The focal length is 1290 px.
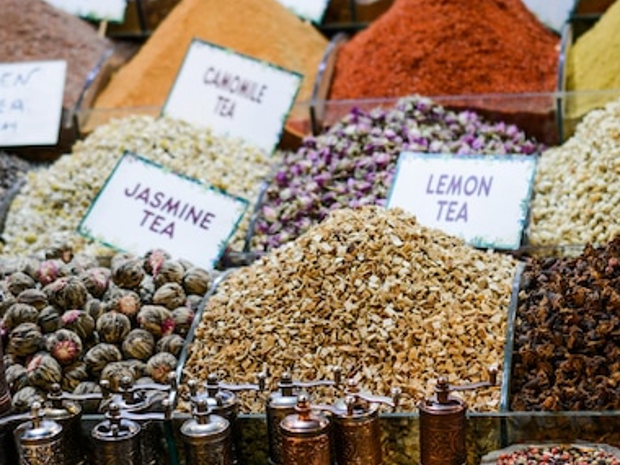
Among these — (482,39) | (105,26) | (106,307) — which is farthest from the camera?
(105,26)

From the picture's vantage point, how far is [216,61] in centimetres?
331

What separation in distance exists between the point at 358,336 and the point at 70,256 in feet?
2.35

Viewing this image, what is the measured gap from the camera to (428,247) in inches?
92.5

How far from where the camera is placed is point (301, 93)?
342cm

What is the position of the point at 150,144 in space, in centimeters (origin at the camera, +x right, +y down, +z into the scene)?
(-38, -21, 314)

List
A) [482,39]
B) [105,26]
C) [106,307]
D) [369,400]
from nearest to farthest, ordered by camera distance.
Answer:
[369,400] → [106,307] → [482,39] → [105,26]

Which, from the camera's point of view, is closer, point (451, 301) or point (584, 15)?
point (451, 301)

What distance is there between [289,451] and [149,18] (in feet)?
7.19

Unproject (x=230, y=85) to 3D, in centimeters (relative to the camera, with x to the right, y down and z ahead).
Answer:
(-20, -37, 328)

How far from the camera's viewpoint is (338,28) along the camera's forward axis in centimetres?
379

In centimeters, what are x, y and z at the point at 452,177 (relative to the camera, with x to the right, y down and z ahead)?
(30, -12, 273)

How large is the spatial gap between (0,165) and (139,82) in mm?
454

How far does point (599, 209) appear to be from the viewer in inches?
103

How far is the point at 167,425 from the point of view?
211 cm

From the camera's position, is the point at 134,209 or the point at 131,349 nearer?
the point at 131,349

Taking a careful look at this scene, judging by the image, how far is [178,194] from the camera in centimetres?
277

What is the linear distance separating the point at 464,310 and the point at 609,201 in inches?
21.4

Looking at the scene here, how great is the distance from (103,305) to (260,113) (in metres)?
1.04

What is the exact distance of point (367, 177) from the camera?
2890 millimetres

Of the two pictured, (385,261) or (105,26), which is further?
(105,26)

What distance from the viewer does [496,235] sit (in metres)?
2.60

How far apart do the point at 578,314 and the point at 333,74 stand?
1.49 metres
